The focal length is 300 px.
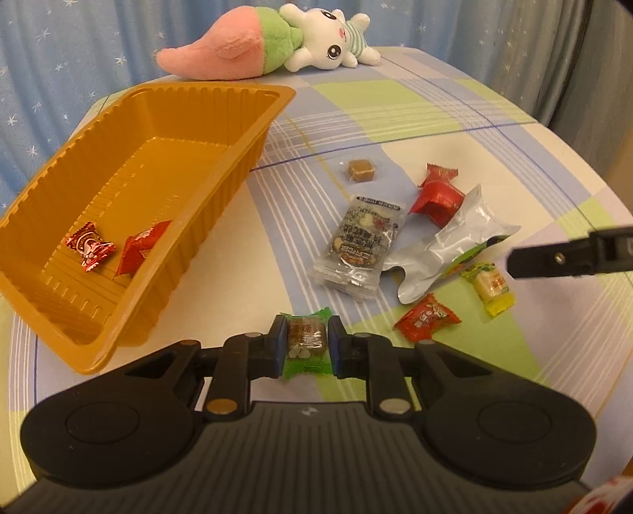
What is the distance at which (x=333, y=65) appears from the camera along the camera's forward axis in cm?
43.1

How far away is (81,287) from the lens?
19.0cm

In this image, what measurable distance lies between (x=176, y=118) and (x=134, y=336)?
24.5cm

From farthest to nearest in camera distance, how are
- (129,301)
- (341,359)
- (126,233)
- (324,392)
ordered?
(126,233) > (324,392) > (129,301) > (341,359)

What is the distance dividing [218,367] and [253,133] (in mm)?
167

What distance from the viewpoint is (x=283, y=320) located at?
13.2cm

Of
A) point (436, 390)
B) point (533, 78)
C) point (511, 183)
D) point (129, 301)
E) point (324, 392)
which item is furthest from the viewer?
point (533, 78)

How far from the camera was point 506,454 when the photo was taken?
3.7 centimetres

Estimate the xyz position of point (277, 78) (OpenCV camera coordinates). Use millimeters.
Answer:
(-51, -280, 420)

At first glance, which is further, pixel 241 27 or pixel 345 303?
pixel 241 27

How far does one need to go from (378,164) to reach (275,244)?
136 millimetres

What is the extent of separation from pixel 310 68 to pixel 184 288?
438mm

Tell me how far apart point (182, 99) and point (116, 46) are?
1.380 ft

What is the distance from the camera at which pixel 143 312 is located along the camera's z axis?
0.148 meters

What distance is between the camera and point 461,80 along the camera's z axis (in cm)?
46.3

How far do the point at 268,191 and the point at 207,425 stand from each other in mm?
221

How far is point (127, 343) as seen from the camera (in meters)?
0.149

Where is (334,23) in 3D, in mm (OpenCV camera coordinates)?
(42, -377, 384)

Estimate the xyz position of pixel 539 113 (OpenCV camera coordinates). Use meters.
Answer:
(1.050, -0.626, 0.929)

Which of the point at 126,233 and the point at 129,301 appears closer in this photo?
the point at 129,301

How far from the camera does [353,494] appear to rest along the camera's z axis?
3.6 cm

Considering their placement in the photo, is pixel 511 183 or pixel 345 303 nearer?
pixel 345 303

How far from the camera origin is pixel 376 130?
31.8 centimetres
